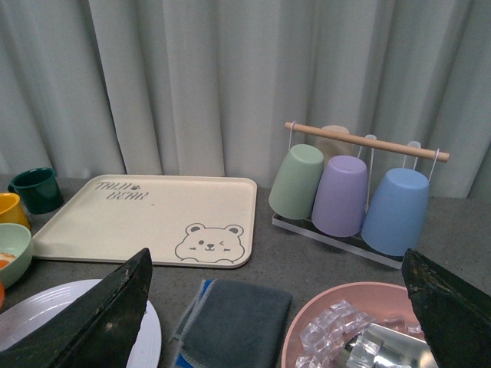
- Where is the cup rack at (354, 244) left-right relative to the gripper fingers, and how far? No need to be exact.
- right 168 mm
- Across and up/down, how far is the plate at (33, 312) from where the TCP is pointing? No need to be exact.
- left 275 mm / down 256 mm
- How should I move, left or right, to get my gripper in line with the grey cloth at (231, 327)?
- left
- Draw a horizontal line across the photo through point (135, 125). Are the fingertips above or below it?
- below
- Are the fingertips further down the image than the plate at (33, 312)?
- no
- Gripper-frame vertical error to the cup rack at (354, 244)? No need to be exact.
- down 261 mm
